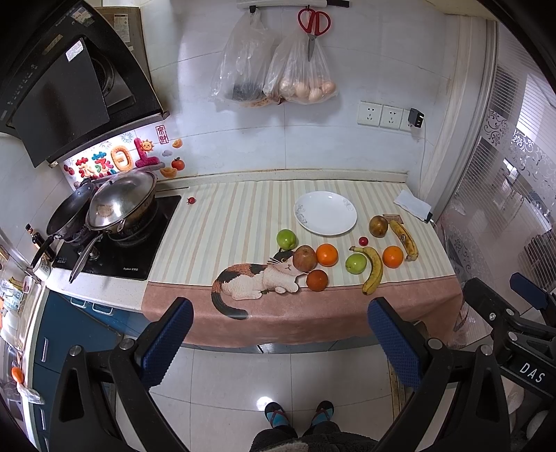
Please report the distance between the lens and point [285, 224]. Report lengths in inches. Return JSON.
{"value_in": 26.4}

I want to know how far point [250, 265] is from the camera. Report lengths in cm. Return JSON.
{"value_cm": 57.3}

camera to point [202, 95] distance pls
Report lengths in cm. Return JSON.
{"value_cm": 55.9}

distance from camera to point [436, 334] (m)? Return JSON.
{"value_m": 0.554}

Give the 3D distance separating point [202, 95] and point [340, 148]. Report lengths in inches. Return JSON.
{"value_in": 21.0}

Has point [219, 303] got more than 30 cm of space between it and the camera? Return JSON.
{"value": true}

